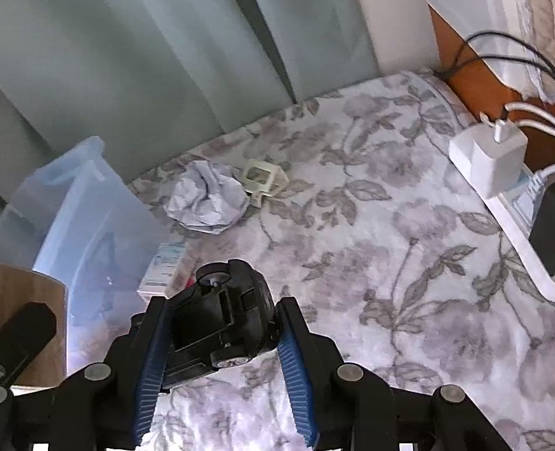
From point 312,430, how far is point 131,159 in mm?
527

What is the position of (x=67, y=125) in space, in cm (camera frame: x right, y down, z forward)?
(-30.1, -14.6, 43.0)

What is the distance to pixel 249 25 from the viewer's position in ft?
1.164

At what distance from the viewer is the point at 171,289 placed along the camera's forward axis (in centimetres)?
35.5

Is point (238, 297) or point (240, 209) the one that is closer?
point (238, 297)

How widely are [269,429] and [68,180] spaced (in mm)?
376

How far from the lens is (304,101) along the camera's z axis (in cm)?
46.6

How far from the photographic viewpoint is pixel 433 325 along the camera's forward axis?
0.252 meters

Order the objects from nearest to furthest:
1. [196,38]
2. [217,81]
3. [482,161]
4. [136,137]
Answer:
[482,161]
[196,38]
[217,81]
[136,137]

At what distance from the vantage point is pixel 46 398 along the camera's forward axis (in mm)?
63

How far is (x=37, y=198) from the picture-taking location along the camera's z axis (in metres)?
0.406

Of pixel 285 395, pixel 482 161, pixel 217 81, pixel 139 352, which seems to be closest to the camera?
pixel 139 352

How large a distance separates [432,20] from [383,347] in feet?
1.192

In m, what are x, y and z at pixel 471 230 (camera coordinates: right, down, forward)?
(0.174, 0.006, 0.280)

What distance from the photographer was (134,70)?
38.6 centimetres

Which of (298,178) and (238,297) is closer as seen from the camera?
(238,297)

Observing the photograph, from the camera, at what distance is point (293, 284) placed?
1.080ft

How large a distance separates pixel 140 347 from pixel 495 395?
246 millimetres

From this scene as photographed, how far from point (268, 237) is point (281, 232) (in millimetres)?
16

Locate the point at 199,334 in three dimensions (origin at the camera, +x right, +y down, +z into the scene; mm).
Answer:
(-25, 36, 110)

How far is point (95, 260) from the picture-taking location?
315 millimetres

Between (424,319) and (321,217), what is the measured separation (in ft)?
0.496

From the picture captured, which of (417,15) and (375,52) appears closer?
(417,15)
